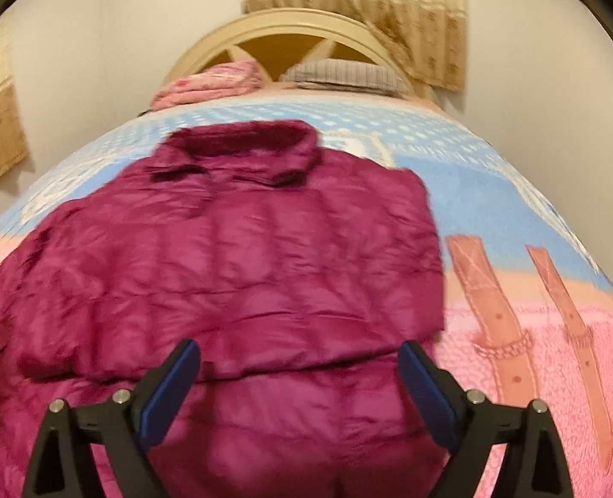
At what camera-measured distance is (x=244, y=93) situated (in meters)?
1.063

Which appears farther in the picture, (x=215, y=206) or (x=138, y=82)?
(x=138, y=82)

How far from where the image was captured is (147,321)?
0.138 meters

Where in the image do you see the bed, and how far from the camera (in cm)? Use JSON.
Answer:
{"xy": [517, 201], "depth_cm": 31.4}

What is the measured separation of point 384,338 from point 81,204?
36.4cm

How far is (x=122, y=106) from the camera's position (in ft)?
4.914

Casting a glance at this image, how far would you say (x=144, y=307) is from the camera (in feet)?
0.480

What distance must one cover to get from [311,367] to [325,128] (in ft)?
1.649

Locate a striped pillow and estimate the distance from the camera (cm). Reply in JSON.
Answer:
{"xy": [345, 70], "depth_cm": 105.3}

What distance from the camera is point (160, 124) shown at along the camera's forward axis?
2.369 ft

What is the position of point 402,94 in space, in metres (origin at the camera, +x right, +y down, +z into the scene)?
(0.470, -0.764, 1.066)

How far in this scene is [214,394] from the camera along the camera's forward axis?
0.366 ft

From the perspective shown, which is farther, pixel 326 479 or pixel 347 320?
pixel 347 320

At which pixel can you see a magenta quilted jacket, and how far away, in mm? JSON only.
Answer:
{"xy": [262, 269], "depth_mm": 171}

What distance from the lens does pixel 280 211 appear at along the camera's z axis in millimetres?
213

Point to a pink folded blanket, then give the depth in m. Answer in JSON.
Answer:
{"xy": [210, 81], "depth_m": 1.027}

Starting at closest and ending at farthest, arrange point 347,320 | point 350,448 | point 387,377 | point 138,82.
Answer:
point 350,448
point 387,377
point 347,320
point 138,82

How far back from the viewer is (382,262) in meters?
0.168

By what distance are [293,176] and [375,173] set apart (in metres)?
0.085

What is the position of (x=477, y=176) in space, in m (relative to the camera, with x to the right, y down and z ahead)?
(0.288, -0.127, 0.362)

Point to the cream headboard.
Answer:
(294, 25)

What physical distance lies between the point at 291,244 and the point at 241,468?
14.5 centimetres
